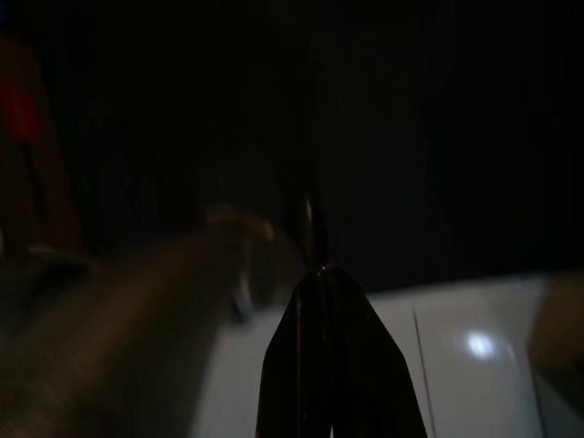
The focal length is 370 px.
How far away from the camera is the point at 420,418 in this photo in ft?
0.206

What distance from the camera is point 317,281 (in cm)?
9.1

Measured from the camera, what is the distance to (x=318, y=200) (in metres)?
0.577

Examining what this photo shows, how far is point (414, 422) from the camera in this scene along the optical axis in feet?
0.204

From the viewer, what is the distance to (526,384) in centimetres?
64.3
